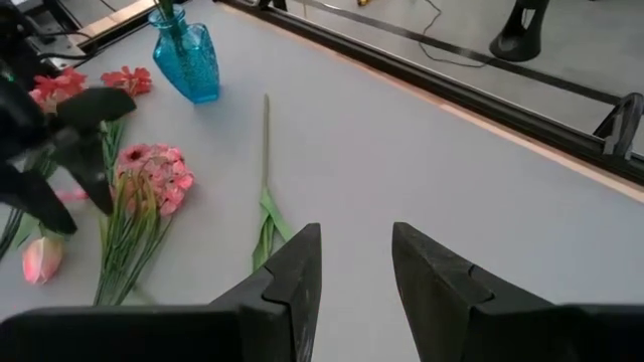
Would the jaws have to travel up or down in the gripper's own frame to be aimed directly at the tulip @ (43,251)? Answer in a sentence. Move down.
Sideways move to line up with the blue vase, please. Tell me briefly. Should be 8 inches to the left.
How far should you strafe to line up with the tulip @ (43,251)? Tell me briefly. Estimate: 12 inches to the left.
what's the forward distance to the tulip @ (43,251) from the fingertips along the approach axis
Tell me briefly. Close to 8 inches.
